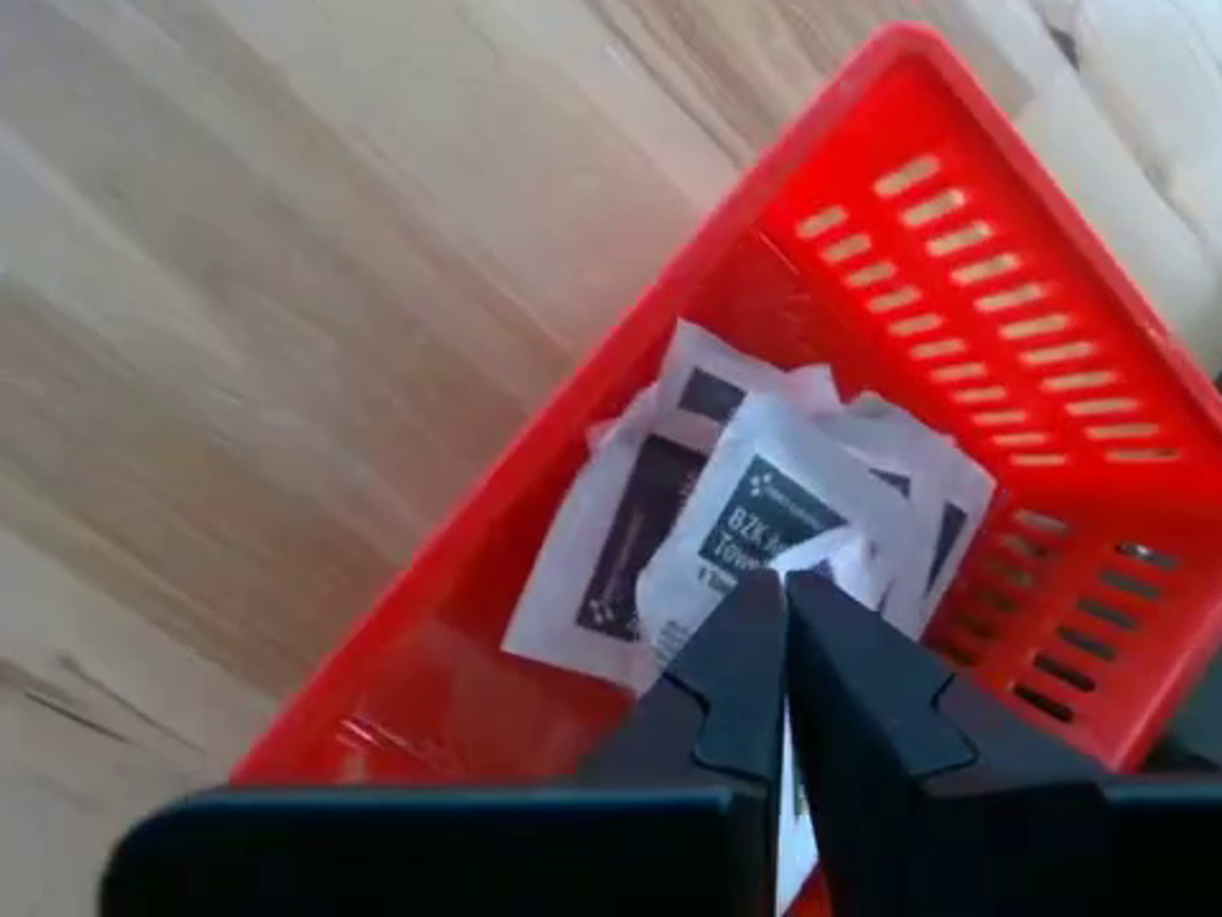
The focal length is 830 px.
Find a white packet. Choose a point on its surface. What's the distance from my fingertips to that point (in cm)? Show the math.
Where the fingertips would meet: at (795, 601), depth ≈ 10.9 cm
White packet: at (576, 627), depth ≈ 15.1 cm
Forward = object depth − fingertip depth = 15.1 − 10.9 = 4.2 cm
Right of the fingertips ≈ -3.6 cm
Down from the fingertips ≈ 1.2 cm
Total distance = √(forward² + right² + down²) = √(4.2² + (-3.6)² + 1.2²) = 5.7 cm
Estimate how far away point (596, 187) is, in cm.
17.2
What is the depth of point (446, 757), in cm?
16.4
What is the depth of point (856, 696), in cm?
7.1
